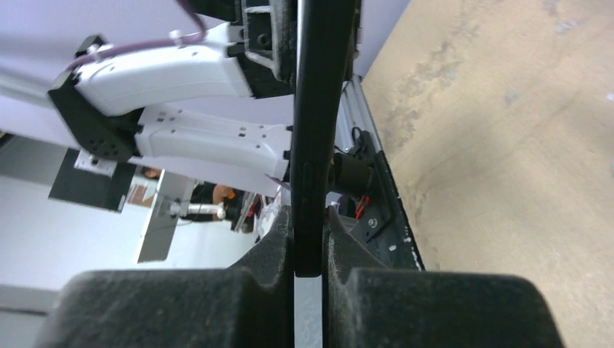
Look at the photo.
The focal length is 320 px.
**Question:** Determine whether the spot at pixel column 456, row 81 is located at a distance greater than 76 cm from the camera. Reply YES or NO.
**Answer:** NO

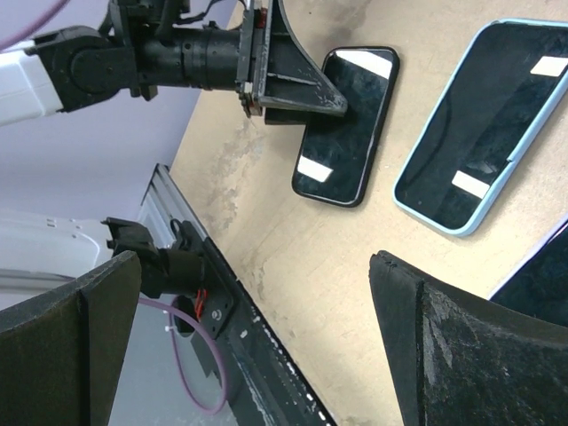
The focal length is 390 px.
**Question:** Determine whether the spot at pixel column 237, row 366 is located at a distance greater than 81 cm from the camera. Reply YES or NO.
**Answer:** NO

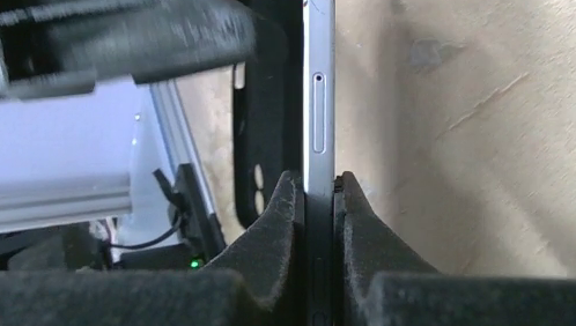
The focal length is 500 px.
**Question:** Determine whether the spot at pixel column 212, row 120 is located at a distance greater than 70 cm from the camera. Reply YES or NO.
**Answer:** NO

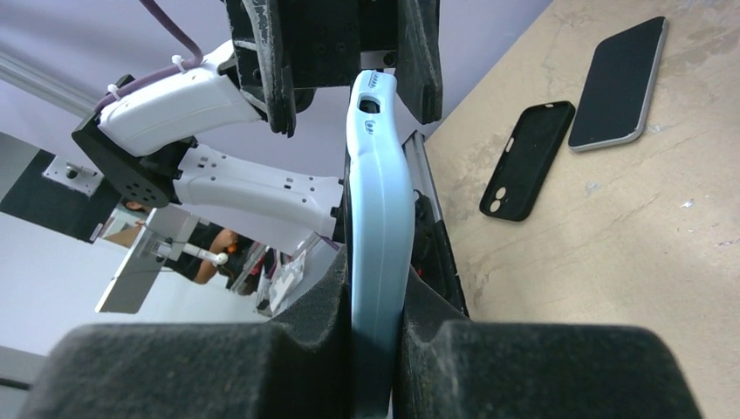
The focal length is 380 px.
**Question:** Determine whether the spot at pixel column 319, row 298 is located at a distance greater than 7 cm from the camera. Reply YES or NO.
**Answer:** YES

